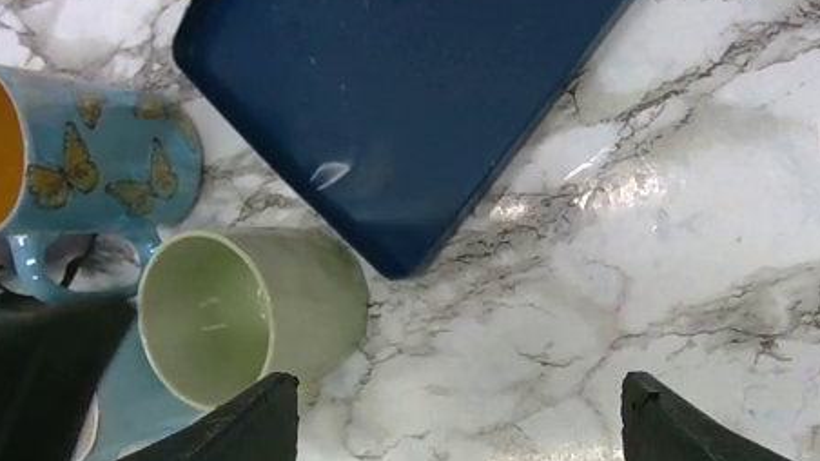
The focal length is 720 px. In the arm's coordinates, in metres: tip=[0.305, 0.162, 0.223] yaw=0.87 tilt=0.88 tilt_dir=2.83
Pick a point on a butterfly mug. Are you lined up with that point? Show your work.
Butterfly mug: pixel (33, 156)
Where the gripper would land, going straight down: (659, 303)
Offset right in the image ≈ -0.275 m
Offset up in the image ≈ 0.074 m
Image right, in the arm's axes = (cos(yaw), sin(yaw)) = (cos(0.87), sin(0.87)) = (0.645, 0.764)
Image up, in the arm's axes = (-sin(yaw), cos(yaw)) = (-0.764, 0.645)
Move = offset right · image right + offset up · image up = -0.275 · (0.645, 0.764) + 0.074 · (-0.764, 0.645) = (-0.234, -0.162) m
Target = tip + move = (0.305, 0.162) + (-0.234, -0.162) = (0.071, 0.000) m
Distance to move = √((-0.234)² + (-0.162)²) = 0.285 m
Lined up (within 0.02 m)? 0.285 ≥ 0.02, so no
